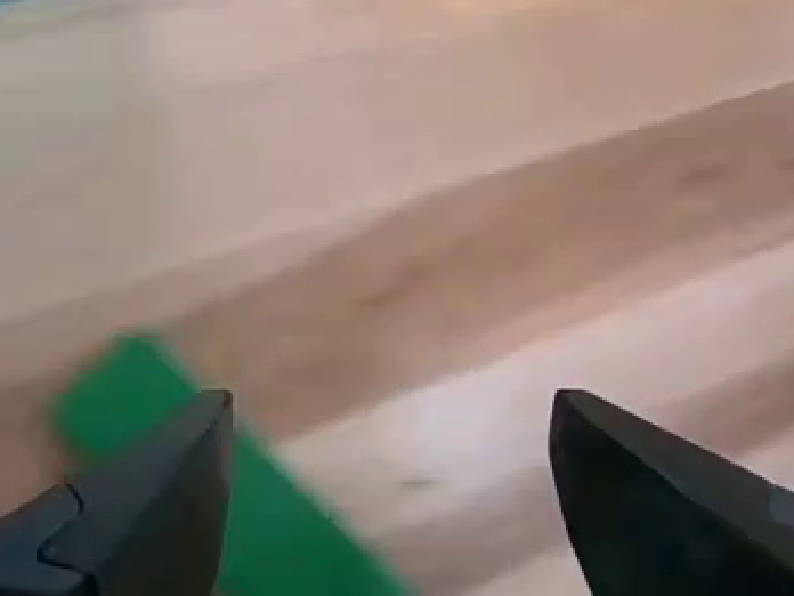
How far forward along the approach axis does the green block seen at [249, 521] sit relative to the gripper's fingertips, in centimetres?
That'd be 3.1 cm.

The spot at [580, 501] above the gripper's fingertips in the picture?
No.

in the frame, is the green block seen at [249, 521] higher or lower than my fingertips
In the frame, the green block seen at [249, 521] appears lower than the fingertips.

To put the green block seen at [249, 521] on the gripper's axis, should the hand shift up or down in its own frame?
Move down.

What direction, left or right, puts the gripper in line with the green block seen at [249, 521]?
My answer: left.

